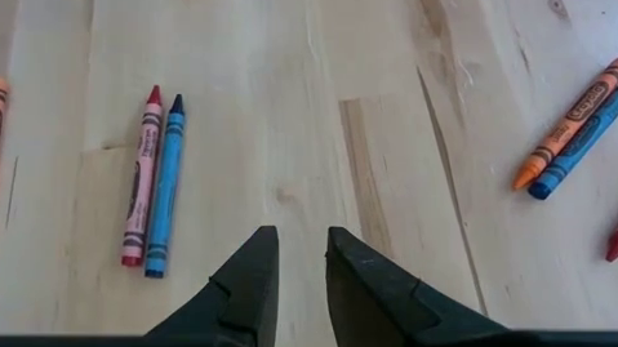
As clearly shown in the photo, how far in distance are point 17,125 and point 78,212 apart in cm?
6.3

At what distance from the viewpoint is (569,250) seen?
192 mm

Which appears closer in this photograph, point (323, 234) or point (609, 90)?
point (323, 234)

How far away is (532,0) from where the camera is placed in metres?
0.243

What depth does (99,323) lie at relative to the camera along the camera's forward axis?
172 millimetres

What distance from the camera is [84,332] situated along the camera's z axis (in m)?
0.170

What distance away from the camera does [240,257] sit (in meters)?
0.085

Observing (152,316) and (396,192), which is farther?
(396,192)

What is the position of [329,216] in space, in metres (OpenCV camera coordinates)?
(0.009, 0.019, 0.194)

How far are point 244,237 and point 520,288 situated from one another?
0.393ft

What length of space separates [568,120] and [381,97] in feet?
0.285

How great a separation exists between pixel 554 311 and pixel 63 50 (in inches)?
10.73

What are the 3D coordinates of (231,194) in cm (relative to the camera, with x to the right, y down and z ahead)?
(-3.7, 1.0, 19.5)

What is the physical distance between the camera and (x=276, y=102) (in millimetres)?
215

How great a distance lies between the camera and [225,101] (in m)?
0.214

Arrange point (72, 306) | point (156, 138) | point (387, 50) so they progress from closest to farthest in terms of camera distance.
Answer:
point (72, 306) < point (156, 138) < point (387, 50)

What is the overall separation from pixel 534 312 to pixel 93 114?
22.5 cm

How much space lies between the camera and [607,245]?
193 millimetres

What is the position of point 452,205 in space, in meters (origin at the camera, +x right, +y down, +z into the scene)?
(0.064, 0.015, 0.197)

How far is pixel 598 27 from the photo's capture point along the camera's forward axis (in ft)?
0.777

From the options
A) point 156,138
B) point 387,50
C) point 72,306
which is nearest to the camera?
point 72,306

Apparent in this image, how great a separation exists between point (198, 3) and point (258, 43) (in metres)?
0.046

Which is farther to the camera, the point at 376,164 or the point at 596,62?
the point at 596,62
